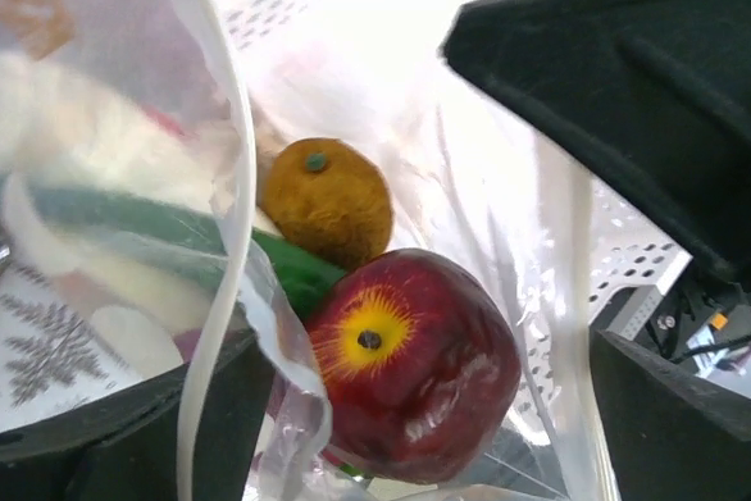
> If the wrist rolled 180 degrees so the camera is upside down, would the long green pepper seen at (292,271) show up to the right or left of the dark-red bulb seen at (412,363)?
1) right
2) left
1)
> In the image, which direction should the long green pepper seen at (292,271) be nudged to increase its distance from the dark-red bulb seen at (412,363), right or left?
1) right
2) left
2)
